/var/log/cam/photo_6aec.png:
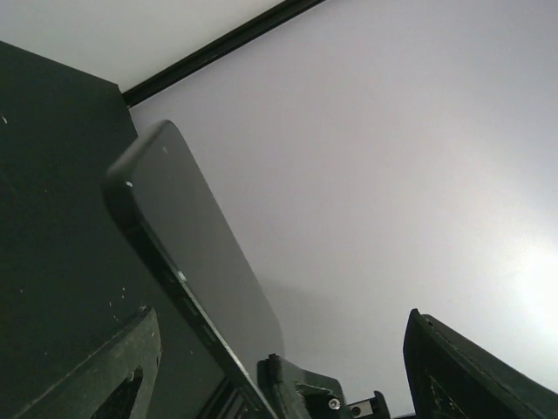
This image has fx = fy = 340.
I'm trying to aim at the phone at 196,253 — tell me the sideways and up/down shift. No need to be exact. 31 millimetres to the left; 5 millimetres up
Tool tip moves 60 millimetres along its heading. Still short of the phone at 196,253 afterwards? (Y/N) N
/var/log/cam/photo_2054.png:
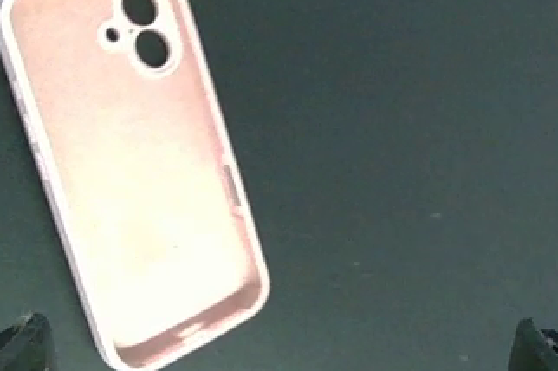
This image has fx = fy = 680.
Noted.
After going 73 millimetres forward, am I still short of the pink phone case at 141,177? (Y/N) Y
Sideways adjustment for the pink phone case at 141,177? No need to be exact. 57 millimetres to the left
